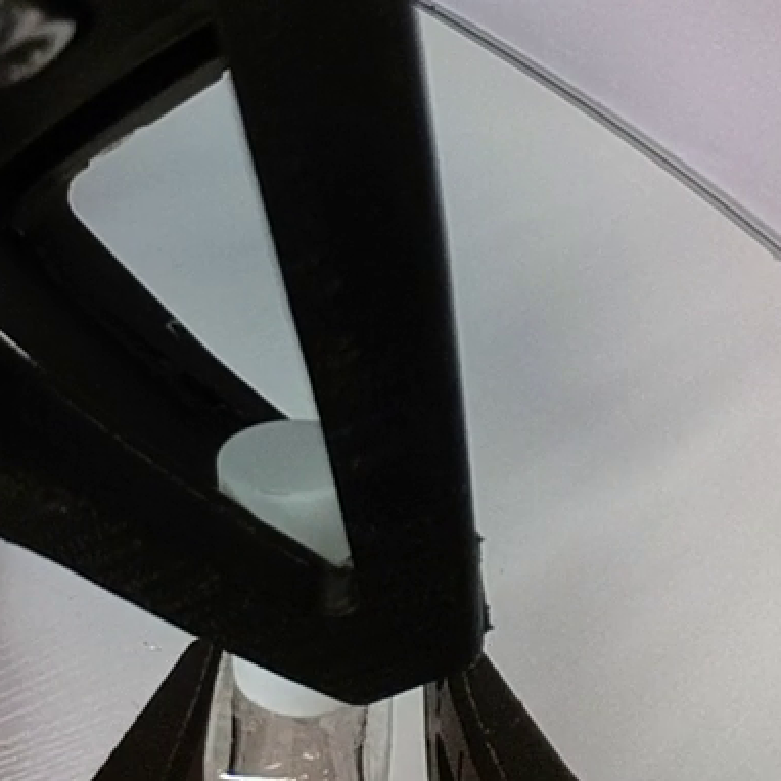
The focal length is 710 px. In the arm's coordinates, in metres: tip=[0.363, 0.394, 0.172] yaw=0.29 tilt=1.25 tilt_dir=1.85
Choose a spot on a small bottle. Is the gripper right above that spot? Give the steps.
Small bottle: at (260, 475)
Where the gripper would land: (350, 656)
Offset right in the picture ≈ -0.011 m
Offset up in the picture ≈ 0.003 m
Picture right, in the arm's axes = (cos(yaw), sin(yaw)) = (cos(0.29), sin(0.29)) = (0.958, 0.286)
Picture up, in the arm's axes = (-sin(yaw), cos(yaw)) = (-0.286, 0.958)
Move = offset right × picture right + offset up × picture up = -0.011 × (0.958, 0.286) + 0.003 × (-0.286, 0.958) = (-0.011, 0.000) m
Goal = tip + move = (0.363, 0.394) + (-0.011, 0.000) = (0.352, 0.394) m
Length of the move = √((-0.011)² + 0.000²) = 0.011 m
Lined up (within 0.02 m)? 0.011 < 0.02, so yes
